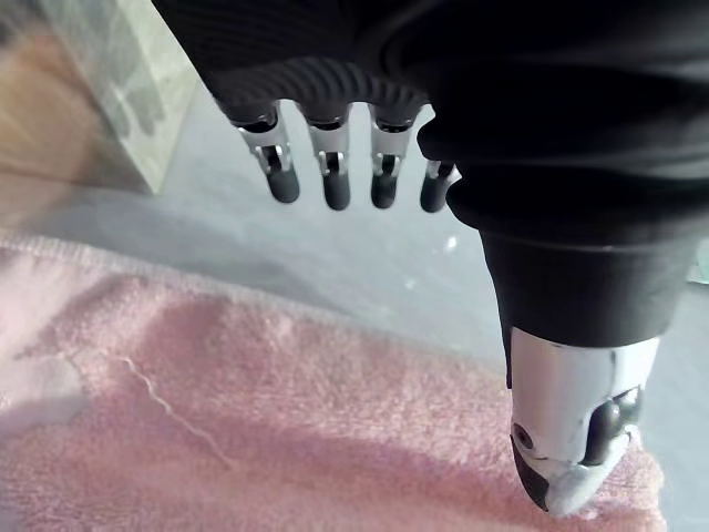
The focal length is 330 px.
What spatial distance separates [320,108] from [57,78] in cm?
13.0

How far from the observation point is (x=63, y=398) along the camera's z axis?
10.8 cm

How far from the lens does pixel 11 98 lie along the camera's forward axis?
14.5cm

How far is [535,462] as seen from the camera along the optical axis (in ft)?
0.25

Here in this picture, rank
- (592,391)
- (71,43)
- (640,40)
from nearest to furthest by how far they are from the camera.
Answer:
(640,40) → (592,391) → (71,43)

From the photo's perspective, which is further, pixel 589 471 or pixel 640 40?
pixel 589 471

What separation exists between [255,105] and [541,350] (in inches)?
3.59

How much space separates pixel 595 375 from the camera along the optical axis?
6.2cm

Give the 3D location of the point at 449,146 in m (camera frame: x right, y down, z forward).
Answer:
(0.015, -0.023, 0.061)

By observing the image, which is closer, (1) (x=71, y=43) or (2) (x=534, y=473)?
(2) (x=534, y=473)

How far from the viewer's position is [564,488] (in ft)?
0.25

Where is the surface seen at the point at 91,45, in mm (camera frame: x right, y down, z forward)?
(-102, -86, 125)

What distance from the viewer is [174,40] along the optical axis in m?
0.15

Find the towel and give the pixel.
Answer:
(278, 422)

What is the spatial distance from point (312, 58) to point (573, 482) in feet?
0.35

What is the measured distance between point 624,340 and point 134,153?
21.7 centimetres

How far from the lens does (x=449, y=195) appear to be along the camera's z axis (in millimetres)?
68

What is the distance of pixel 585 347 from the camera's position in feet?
0.20
